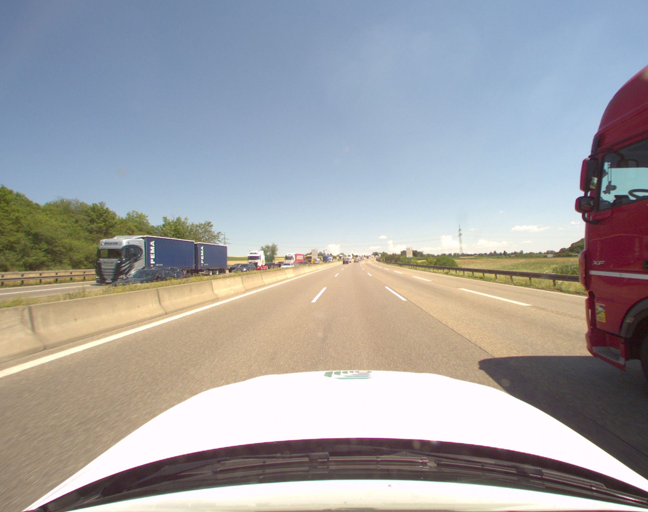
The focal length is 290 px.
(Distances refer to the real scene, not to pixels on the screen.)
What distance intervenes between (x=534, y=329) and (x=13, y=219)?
171 ft

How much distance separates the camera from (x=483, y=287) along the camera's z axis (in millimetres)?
15262

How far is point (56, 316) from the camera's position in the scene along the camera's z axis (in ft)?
20.1

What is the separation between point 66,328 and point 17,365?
1494 millimetres

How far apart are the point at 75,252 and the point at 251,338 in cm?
5022

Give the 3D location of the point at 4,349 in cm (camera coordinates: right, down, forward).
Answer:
(-511, 149, 511)

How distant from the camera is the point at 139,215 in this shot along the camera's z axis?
7199 cm

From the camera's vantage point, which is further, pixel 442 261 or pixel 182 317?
pixel 442 261

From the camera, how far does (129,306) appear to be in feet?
26.3

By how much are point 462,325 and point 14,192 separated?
63.0 m

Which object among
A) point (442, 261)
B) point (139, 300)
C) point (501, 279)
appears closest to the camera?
point (139, 300)

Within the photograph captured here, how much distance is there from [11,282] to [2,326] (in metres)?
31.6

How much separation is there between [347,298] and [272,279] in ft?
36.1

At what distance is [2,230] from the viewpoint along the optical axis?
35108 millimetres

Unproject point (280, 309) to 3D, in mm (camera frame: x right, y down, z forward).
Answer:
(-1361, 1718, 9669)

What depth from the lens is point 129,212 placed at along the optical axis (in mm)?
71552

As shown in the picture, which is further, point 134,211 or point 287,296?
point 134,211

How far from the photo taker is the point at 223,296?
13189mm

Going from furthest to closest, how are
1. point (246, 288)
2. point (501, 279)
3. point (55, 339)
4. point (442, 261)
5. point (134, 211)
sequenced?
point (134, 211), point (442, 261), point (501, 279), point (246, 288), point (55, 339)

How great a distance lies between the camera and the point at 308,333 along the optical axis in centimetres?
630

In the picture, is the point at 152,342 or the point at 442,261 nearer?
the point at 152,342

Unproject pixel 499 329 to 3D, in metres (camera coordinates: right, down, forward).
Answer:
(3.93, 1.60, 6.24)

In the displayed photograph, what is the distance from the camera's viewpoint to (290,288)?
17.4 meters
